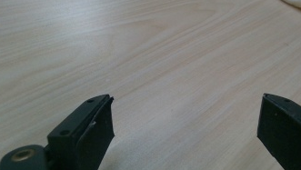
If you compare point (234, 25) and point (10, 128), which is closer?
point (10, 128)

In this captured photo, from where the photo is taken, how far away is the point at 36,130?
131 mm

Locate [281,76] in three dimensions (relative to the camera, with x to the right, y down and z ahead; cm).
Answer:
(13.2, -0.8, 18.8)

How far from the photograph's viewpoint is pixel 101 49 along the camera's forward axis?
0.587 ft

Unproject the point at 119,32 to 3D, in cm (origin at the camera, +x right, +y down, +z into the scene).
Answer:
(-2.9, -5.1, 19.5)

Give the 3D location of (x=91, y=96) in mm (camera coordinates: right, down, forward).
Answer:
(-44, 9, 150)

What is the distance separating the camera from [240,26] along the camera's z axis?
231 millimetres

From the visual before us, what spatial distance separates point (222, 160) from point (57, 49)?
0.515ft

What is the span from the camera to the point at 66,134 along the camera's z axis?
67 mm

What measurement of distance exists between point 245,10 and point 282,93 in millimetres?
134

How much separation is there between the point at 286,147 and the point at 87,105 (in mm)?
84

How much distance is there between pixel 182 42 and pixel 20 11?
0.15 meters

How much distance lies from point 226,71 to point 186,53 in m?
0.04

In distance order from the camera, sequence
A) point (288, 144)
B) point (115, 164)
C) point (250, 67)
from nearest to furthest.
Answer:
point (288, 144)
point (115, 164)
point (250, 67)

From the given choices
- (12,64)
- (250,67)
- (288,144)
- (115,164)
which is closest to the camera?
(288,144)

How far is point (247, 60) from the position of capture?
19.6cm

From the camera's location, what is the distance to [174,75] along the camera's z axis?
172 millimetres

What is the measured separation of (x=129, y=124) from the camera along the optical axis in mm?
140

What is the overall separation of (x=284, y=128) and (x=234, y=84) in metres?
0.10

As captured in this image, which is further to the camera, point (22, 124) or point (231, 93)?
point (231, 93)

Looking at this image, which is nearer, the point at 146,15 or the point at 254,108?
the point at 254,108

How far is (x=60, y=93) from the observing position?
5.85 inches

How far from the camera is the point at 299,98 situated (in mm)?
174
